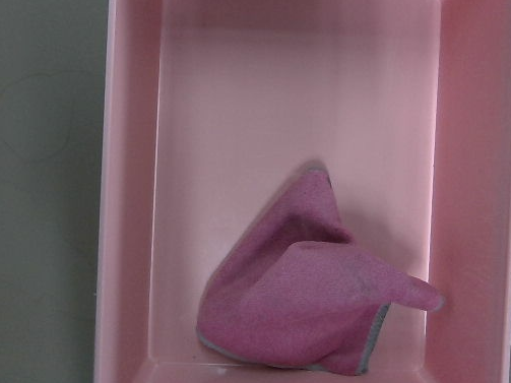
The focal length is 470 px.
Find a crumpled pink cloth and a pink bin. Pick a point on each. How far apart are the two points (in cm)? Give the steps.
Crumpled pink cloth: pixel (308, 305), depth ~ 32.2 cm
Pink bin: pixel (129, 153), depth ~ 30.9 cm
Gap in the image plane ~ 15.8 cm
Depth gap = 32.2 - 30.9 = 1.3 cm
Straight-line distance = sqrt(gap in the image plane**2 + depth gap**2) = sqrt(15.8**2 + 1.3**2) = 15.9 cm
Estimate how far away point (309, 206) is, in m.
0.358
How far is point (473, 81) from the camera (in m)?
0.327
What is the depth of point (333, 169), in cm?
37.8
